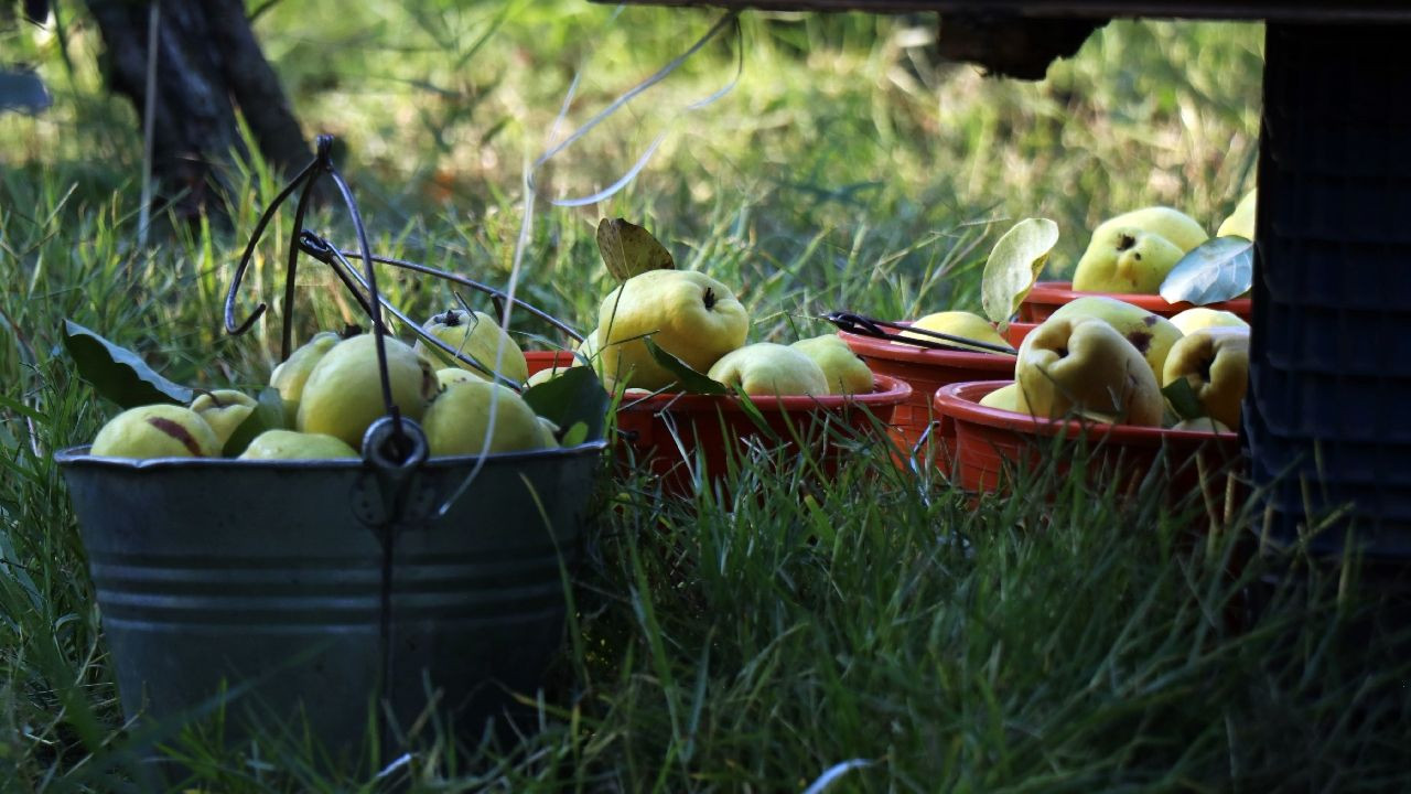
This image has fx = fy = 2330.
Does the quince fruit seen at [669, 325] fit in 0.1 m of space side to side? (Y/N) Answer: Y
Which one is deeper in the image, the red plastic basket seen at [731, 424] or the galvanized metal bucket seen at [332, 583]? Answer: The red plastic basket, by depth.
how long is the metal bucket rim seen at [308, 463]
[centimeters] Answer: Approximately 29.3 cm.
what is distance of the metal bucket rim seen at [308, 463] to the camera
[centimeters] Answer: It's roughly 123.7 cm from the lens.
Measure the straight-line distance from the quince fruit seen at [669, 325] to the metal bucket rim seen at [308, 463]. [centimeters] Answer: Close to 43.9 cm.
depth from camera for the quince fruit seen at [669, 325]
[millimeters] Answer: The quince fruit seen at [669, 325] sits about 1626 mm away.
